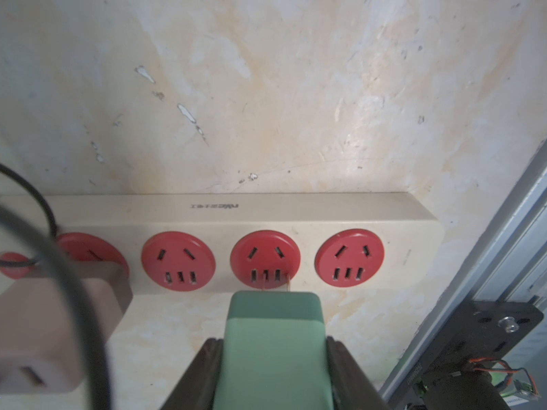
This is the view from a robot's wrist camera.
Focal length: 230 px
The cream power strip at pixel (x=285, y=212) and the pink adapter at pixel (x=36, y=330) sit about 102 mm from each other.
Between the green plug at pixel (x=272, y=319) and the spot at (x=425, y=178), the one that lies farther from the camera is the spot at (x=425, y=178).
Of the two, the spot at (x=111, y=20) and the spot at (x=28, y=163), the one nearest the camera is the spot at (x=111, y=20).
